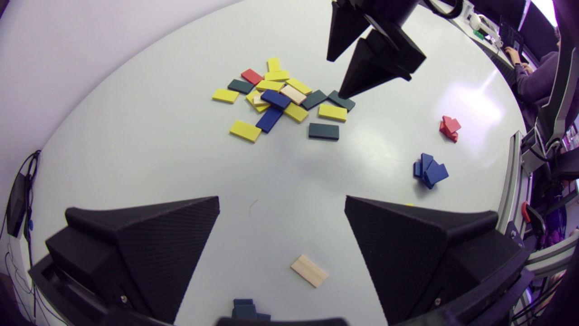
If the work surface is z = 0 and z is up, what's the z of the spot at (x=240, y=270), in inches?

0.0

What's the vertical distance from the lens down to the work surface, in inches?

9.4

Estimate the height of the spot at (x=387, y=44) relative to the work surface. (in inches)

6.4

